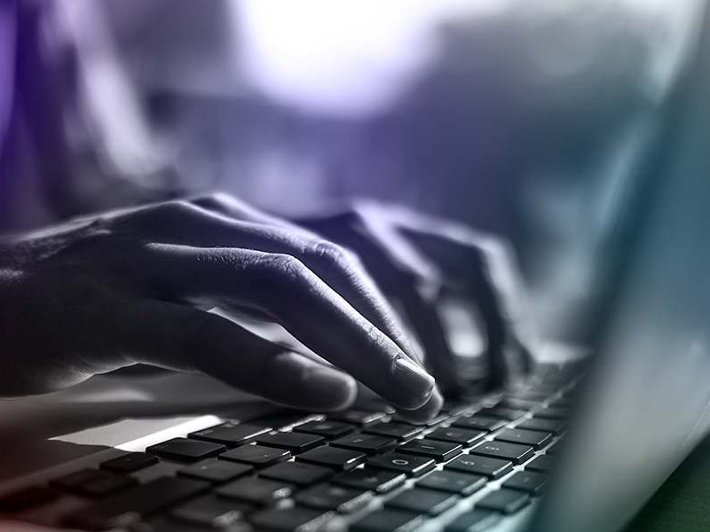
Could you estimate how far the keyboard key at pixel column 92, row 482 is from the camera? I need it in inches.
7.2

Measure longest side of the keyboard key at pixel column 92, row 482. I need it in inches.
0.7

